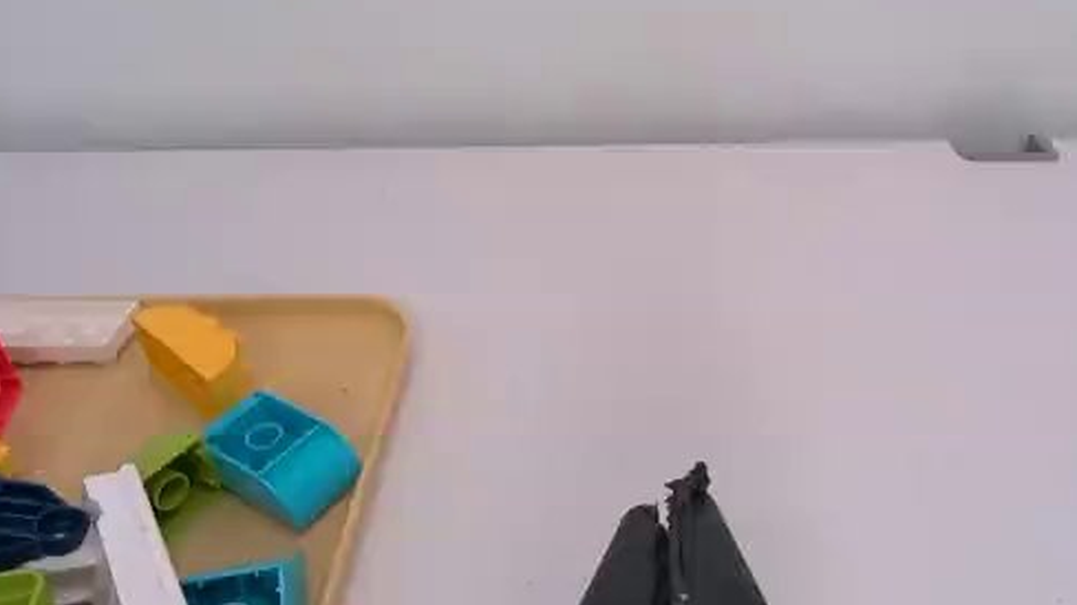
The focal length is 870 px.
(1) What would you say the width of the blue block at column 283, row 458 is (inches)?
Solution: ~1.5 inches
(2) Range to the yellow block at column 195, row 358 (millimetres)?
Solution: ~339 millimetres
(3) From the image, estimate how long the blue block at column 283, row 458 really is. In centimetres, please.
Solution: ~5.9 centimetres
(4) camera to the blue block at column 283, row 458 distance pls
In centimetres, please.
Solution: ~30.9 centimetres
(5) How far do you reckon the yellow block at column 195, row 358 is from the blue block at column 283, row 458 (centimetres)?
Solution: ~6.5 centimetres
